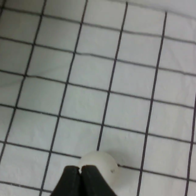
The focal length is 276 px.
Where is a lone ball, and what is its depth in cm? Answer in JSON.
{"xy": [105, 164], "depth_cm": 24.2}
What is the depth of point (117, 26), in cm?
24.2
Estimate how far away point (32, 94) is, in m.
0.24
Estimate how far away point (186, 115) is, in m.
0.24
